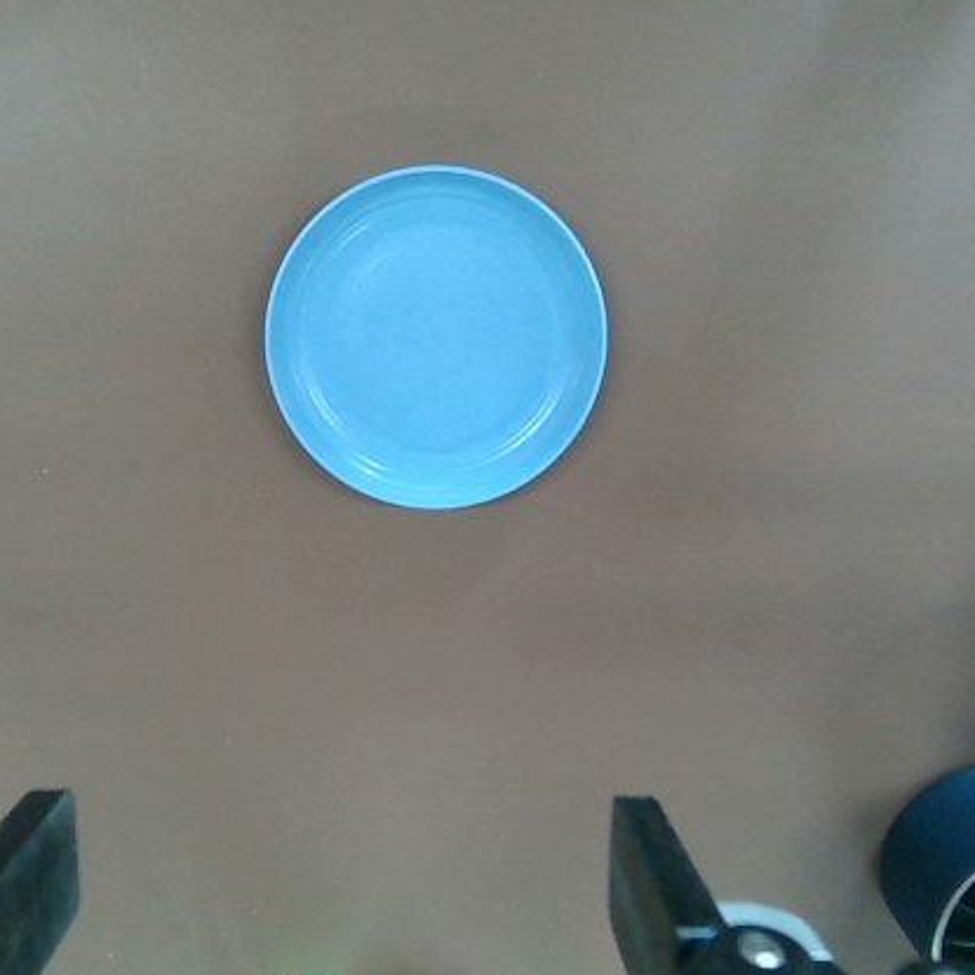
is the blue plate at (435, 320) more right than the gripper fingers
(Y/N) Y
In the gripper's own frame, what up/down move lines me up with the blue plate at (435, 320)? 11.5 centimeters up
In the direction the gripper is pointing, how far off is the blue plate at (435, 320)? 39.8 centimeters
